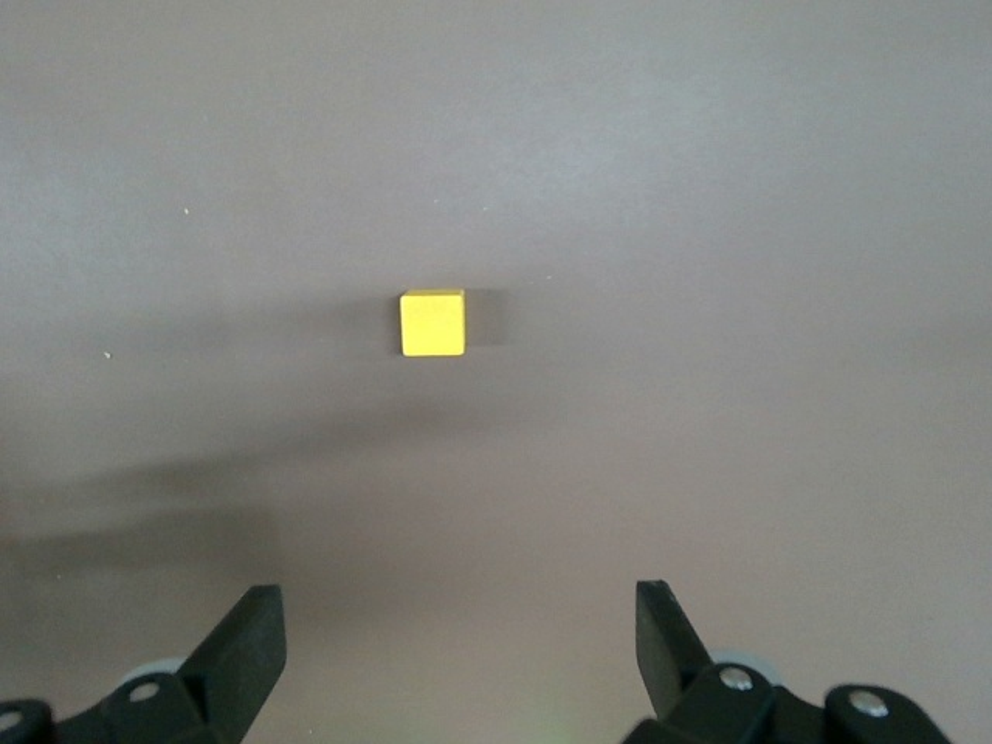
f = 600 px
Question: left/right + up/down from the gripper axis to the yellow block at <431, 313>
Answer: You'd move 1.6 in to the left and 2.8 in up.

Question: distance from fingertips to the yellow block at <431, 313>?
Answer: Something like 13.5 in.

